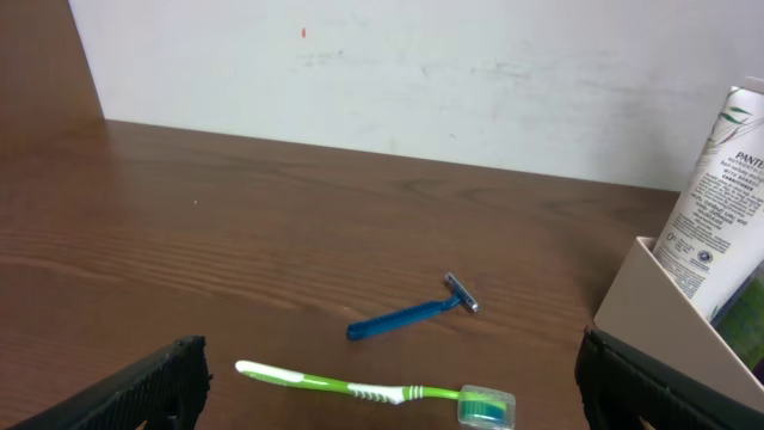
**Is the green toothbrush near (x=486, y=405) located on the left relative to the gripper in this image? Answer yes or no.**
no

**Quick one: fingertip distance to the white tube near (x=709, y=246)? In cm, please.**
25.4 cm

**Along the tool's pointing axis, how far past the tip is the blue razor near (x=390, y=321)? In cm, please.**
17.6 cm

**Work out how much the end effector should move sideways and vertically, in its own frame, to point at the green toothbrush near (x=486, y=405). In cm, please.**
6.8 cm to the right, then 15.0 cm down

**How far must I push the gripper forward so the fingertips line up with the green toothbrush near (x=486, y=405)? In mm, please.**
102 mm

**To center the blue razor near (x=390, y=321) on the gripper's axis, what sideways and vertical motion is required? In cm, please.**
0.6 cm to the right, then 14.5 cm down

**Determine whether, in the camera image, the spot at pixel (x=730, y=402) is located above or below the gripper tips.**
below

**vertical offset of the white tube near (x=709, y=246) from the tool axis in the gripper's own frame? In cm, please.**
5.2 cm down

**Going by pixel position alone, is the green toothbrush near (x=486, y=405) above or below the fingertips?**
below

